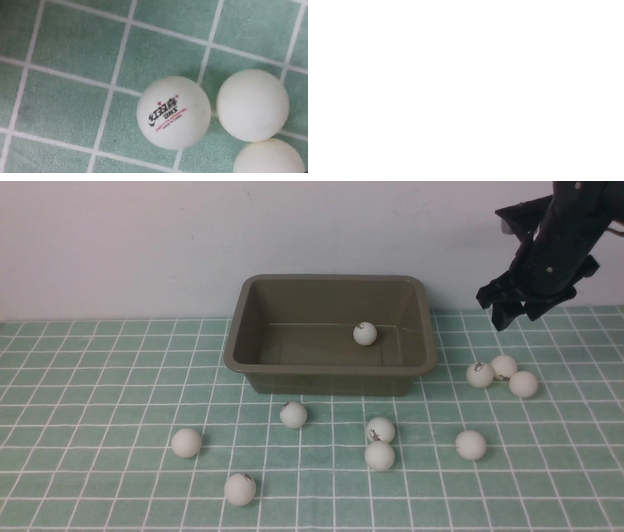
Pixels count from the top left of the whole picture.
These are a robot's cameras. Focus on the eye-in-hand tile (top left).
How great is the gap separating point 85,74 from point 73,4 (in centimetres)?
4.0

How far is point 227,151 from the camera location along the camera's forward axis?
251mm

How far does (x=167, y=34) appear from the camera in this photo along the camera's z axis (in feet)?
0.816

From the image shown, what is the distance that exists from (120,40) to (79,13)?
0.027 metres

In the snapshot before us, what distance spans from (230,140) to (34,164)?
115mm

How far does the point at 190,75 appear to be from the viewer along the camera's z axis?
0.820 ft

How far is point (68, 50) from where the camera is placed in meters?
0.251

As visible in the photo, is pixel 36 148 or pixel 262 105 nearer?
pixel 262 105

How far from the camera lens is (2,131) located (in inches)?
10.05

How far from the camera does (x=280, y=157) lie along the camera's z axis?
22.0 cm

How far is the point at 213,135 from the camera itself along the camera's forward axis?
251 millimetres

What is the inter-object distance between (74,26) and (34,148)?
74mm

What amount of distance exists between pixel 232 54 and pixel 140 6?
0.196 feet

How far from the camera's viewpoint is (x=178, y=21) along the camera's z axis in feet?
0.814

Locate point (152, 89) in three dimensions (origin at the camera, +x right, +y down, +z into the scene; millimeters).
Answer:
(-1, 1, 222)

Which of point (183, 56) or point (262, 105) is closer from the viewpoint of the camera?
point (262, 105)

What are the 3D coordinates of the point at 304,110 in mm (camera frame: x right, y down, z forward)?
(91, 15, 248)

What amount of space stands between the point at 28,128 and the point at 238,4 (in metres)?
0.141

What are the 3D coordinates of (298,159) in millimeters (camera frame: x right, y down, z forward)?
(79, 40, 225)

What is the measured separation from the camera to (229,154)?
251 millimetres
